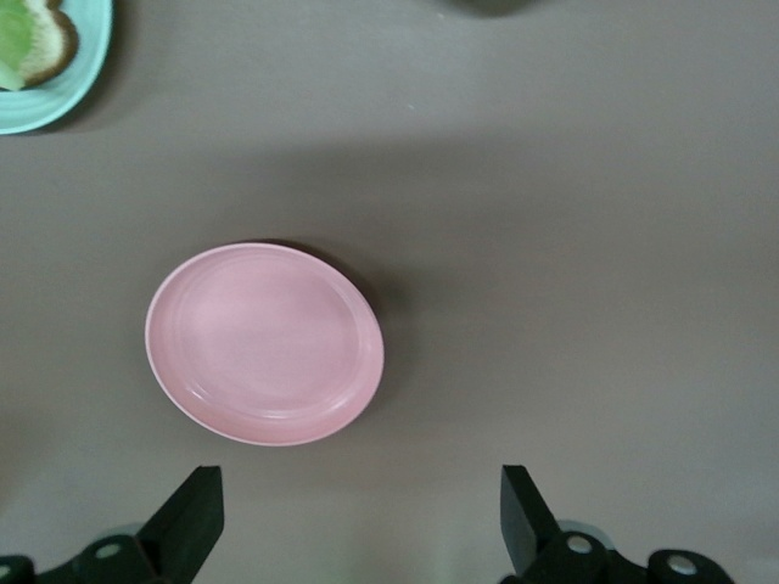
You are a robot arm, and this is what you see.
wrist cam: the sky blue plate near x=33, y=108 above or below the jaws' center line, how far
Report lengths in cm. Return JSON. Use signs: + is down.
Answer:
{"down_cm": -17.8}
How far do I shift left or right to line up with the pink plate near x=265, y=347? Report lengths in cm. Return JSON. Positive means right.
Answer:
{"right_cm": -10.4}
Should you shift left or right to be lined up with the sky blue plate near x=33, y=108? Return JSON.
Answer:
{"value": "left"}
